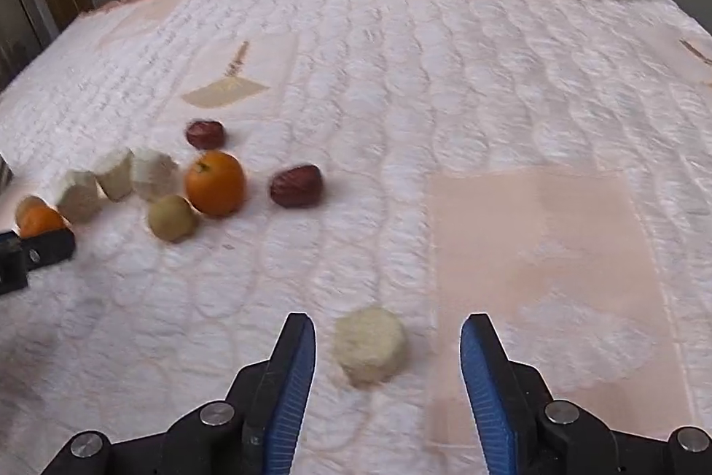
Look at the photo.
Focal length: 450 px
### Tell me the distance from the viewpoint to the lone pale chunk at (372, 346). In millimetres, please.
~154 mm

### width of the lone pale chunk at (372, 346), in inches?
~1 in

